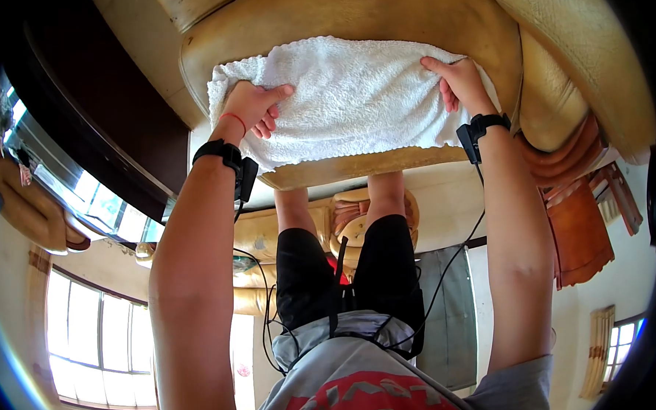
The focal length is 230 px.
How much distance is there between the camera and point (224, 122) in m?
0.283

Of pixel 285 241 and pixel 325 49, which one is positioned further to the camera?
pixel 285 241

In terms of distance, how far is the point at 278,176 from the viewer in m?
0.551

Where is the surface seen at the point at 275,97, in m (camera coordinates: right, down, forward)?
(-0.087, -0.179, 0.340)

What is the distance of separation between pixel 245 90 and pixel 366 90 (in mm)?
195

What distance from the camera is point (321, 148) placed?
0.442 m

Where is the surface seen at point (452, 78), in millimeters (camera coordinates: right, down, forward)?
(207, -204, 286)

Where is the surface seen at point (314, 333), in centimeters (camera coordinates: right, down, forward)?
(-3.1, 30.7, 47.7)

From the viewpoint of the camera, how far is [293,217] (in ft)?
2.352

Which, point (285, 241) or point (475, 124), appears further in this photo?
point (285, 241)

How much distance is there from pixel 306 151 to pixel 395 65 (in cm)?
24.2

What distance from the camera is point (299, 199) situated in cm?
76.1

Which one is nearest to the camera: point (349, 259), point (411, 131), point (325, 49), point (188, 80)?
point (325, 49)

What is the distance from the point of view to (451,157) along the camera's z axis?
49.3cm

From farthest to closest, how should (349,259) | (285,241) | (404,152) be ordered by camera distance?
(349,259) > (285,241) > (404,152)

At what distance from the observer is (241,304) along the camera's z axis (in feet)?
6.616

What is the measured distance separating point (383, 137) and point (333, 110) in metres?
0.129

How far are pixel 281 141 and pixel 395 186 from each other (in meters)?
0.414

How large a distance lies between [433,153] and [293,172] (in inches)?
13.55

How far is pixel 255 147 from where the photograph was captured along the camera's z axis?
43.2 cm

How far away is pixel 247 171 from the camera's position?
31.8 centimetres

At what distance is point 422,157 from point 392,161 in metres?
0.074

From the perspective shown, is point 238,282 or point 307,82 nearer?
point 307,82
